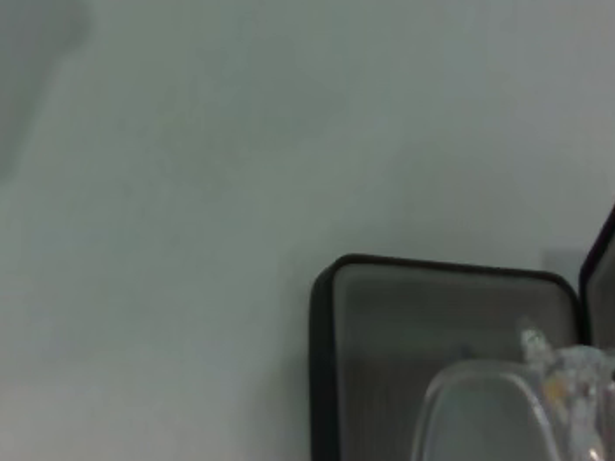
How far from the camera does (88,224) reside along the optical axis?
0.802 ft

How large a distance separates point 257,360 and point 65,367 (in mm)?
45

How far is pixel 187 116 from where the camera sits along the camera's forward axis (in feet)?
0.859

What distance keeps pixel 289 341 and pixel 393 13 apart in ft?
0.326

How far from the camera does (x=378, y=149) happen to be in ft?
0.911

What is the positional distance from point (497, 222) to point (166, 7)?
0.337 ft

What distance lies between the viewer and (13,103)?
0.247 meters

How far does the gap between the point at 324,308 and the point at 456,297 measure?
34mm

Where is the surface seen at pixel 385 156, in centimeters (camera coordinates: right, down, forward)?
(2.0, -1.9, 27.8)

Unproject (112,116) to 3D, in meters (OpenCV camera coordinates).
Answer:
(-0.047, -0.028, 0.255)

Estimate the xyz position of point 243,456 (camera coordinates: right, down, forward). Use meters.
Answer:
(-0.015, 0.051, 0.241)

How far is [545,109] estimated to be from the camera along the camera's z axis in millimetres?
299

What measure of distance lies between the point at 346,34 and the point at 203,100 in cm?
4.7

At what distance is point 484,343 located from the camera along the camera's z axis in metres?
0.264

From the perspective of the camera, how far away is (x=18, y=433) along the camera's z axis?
225 millimetres

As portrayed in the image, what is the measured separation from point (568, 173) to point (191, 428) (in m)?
0.127

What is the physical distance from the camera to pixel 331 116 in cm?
27.6

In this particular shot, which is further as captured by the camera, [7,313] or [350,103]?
[350,103]

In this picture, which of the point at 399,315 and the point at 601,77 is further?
the point at 601,77

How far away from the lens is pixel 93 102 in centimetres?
25.4
